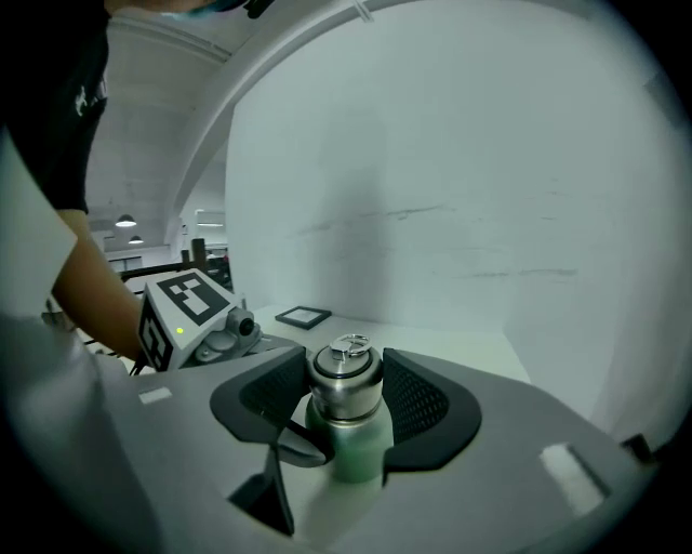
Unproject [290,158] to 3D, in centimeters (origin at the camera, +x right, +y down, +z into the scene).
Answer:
(-20.4, -41.6, 50.9)

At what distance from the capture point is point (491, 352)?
9.09 inches

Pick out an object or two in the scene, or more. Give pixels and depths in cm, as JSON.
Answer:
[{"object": "steel lid", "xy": [347, 371], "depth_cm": 8.2}]

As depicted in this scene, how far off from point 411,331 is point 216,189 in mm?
4588

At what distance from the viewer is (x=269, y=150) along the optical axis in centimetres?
56.1

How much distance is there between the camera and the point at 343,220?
0.440m

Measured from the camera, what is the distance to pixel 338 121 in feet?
1.304

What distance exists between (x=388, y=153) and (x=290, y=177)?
1.152 ft

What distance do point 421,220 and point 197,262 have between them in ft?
7.412

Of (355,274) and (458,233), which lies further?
(355,274)

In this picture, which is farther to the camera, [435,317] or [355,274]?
[355,274]

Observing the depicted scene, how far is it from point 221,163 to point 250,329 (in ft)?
13.820

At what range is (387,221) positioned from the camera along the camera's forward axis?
0.382 metres

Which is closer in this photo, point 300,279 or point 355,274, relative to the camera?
point 355,274

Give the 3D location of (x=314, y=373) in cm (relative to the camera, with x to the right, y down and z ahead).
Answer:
(-1.9, 5.9, 8.5)

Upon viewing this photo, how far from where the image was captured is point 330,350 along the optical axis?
9.6 cm

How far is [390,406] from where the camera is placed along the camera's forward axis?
8.0 cm

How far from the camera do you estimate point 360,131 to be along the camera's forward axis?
0.373 metres
